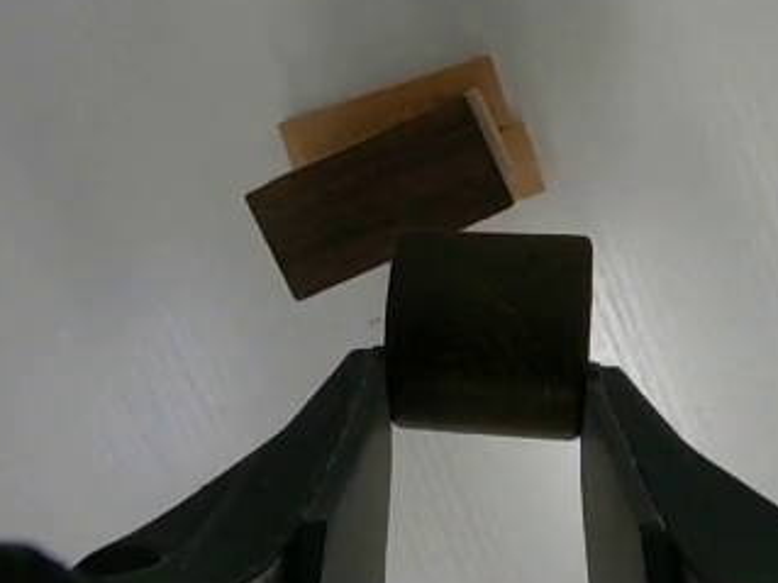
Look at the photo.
### Test: the dark brown block at (486, 335) width greater than 0.5 in?
yes

### Camera distance of the dark brown block at (486, 335)?
5.8 in

